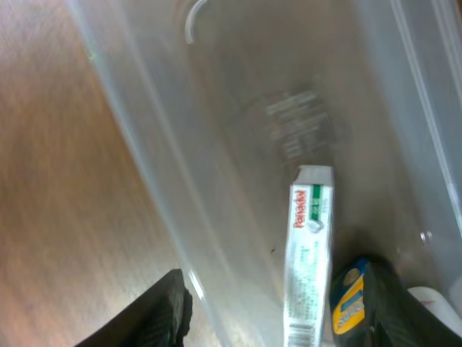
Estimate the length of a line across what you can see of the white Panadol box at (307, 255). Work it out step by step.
True span ≈ 2.6 cm
Endpoints: (285, 255), (330, 257)
Apparent span = √((330 - 285)² + (257 - 255)²) = 45 px
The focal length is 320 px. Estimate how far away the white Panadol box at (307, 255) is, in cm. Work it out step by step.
Distance from the camera = focal length · true span / apparent span = 320 · 2.6 / 45 = 18.5 cm
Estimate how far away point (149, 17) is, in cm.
22.2
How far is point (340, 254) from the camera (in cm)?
23.9
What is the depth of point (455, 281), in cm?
23.3
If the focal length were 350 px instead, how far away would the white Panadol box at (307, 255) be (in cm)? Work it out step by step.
Distance from the camera = focal length · true span / apparent span = 350 · 2.6 / 45 = 20.2 cm
